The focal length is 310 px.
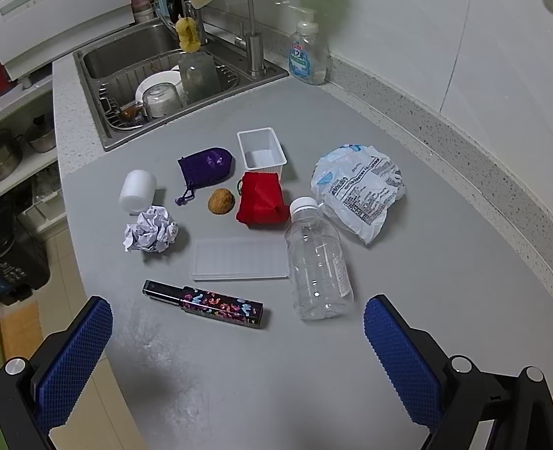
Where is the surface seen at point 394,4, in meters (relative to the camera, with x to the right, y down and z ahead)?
(0.194, -0.331, 0.350)

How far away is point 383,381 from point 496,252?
0.240m

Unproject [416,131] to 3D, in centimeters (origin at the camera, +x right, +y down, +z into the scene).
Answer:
(23.7, -15.1, 45.3)

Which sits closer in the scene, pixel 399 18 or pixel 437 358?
pixel 437 358

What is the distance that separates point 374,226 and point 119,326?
0.301 m

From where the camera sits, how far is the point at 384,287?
317 mm

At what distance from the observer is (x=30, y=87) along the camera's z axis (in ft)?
2.597

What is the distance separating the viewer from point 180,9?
763 mm

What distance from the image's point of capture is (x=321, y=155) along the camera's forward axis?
43.6 centimetres

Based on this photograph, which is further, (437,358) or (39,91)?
(39,91)

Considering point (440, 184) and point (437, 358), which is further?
point (440, 184)

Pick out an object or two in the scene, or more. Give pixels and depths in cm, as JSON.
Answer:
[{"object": "crumpled white paper ball", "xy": [152, 230], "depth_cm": 31.1}, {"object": "crumpled plastic bag", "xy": [357, 187], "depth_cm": 32.7}, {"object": "white tray", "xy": [262, 150], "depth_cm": 44.0}, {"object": "white plastic lid", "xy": [240, 260], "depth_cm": 33.1}]

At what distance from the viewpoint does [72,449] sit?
2.422ft

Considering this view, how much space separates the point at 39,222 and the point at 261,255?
1.488 m

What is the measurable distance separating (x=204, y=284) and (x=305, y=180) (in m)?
0.192

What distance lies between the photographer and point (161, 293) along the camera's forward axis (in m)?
0.293

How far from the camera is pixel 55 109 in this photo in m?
0.558

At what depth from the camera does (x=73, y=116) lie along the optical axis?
0.529 meters
